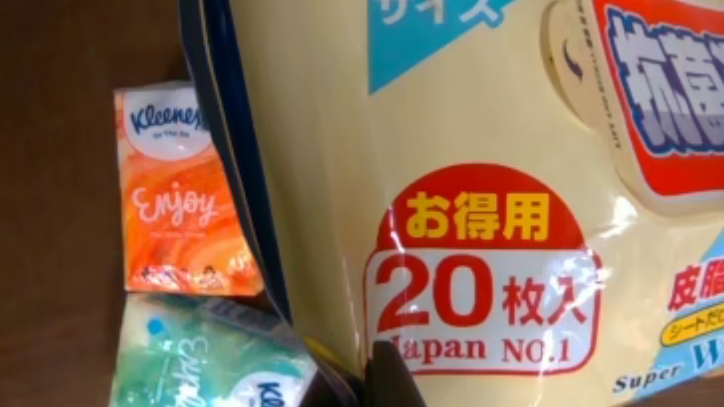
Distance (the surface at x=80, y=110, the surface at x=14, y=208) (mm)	57
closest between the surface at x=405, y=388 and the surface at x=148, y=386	surface at x=405, y=388
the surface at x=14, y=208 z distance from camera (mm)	288
